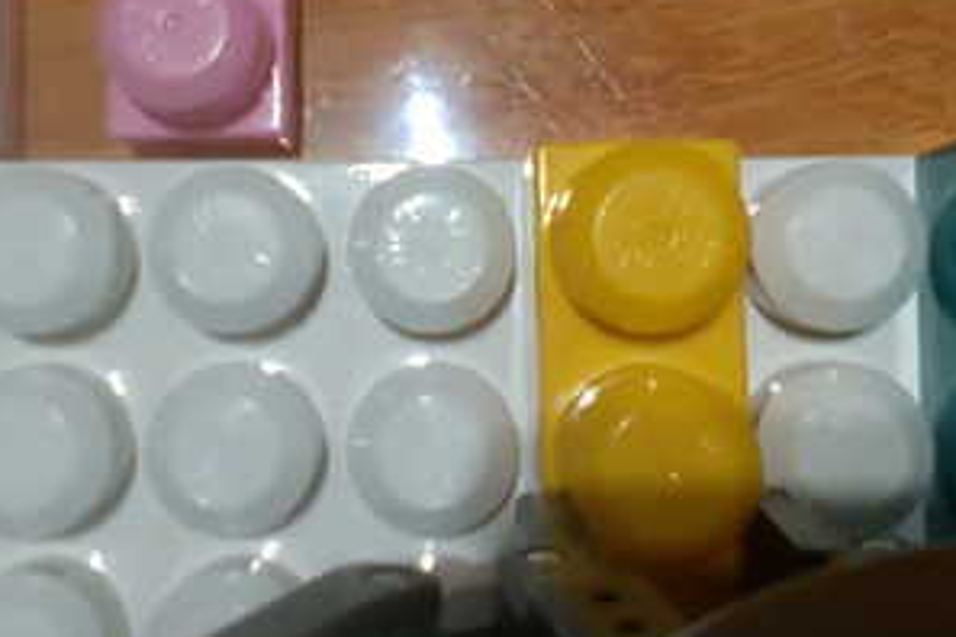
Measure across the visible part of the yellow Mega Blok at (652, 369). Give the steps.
True size ≈ 2.7 cm
Edges: (542, 373), (745, 367)
Apparent size = √((745 − 542)² + (373 − 367)²) = 203 px
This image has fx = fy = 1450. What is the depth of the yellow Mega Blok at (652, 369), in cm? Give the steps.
Distance = focal length × true size ÷ apparent size = 1450 × 2.7 ÷ 203 = 19.3 cm
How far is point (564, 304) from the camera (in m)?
0.197
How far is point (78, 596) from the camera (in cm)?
23.2
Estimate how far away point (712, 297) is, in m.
0.189
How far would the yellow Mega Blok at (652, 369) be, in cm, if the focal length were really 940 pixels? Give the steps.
Distance = focal length × true size ÷ apparent size = 940 × 2.7 ÷ 203 = 12.5 cm
